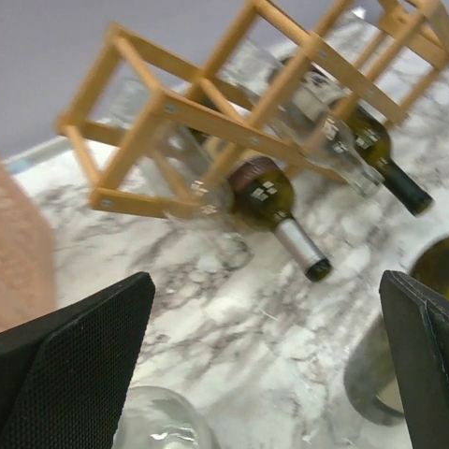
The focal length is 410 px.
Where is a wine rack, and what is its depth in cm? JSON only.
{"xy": [414, 23], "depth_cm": 42.7}
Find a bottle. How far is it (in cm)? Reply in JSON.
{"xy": [370, 135], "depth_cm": 49.3}
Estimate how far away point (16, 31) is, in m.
0.504
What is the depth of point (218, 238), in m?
0.353
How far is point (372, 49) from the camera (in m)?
0.574
